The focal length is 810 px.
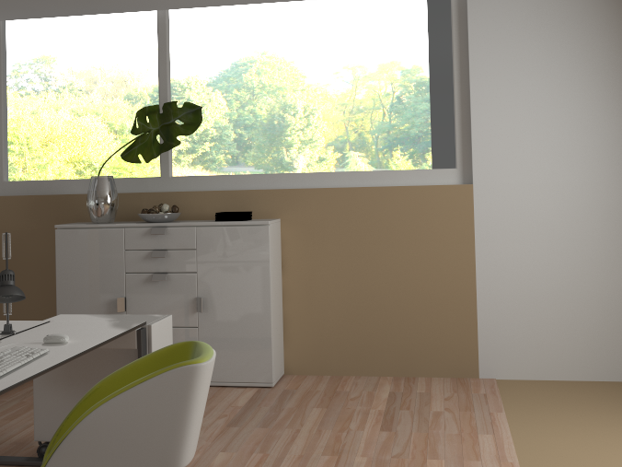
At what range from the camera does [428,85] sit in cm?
560

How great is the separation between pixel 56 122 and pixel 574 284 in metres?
3.90

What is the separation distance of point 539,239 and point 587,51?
4.23 ft

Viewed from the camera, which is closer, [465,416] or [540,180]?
[465,416]

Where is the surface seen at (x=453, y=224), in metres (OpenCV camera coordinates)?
(0.96, -0.07, 5.53)

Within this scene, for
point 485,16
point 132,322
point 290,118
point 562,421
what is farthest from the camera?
point 290,118

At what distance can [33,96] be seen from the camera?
19.9 feet

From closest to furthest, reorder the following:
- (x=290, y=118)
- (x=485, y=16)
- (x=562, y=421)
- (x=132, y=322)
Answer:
(x=132, y=322) < (x=562, y=421) < (x=485, y=16) < (x=290, y=118)

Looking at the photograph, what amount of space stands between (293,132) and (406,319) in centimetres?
153

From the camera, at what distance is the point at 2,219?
6.06m

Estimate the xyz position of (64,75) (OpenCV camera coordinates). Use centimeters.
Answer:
(-187, -119, 603)

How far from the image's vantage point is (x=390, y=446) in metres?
4.21

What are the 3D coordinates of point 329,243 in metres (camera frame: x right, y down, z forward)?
(0.13, 0.07, 5.68)

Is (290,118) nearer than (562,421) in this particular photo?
No

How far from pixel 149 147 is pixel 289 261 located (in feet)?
4.14

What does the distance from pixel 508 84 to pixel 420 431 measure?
2.39 m

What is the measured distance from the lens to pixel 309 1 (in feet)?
18.7

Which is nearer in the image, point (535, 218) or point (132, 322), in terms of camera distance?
point (132, 322)

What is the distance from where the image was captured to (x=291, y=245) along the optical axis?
5.72 metres

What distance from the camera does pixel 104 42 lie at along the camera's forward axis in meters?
5.96

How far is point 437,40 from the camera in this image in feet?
18.3

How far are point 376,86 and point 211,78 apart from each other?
3.99 ft

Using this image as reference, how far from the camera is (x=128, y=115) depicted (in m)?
5.97
